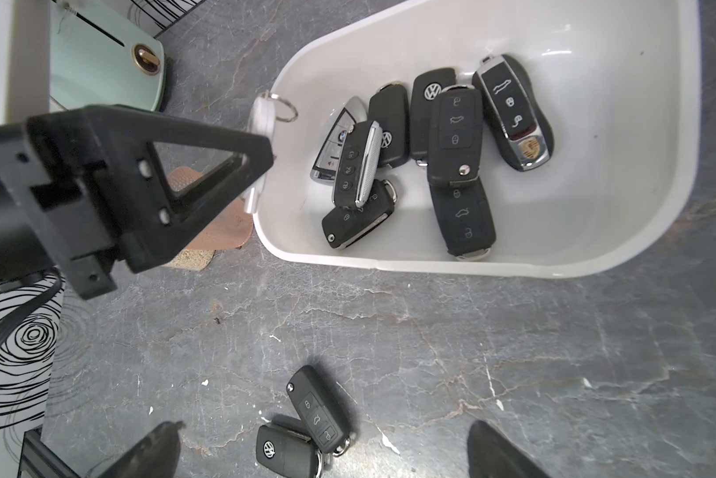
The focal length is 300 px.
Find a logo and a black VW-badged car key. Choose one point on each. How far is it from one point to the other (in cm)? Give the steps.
Logo: at (434, 88), depth ≈ 22.4 cm
Black VW-badged car key: at (390, 101), depth ≈ 24.3 cm
Difference across the image ≈ 2.9 cm
Depth difference = 24.3 - 22.4 = 1.9 cm
Total distance = √(difference across the image² + depth difference²) = √(2.9² + 1.9²) = 3.5 cm
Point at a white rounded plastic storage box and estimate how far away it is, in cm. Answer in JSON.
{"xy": [607, 53], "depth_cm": 17.2}
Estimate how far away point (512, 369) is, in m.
0.192
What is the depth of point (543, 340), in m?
0.186
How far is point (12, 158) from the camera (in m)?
0.099
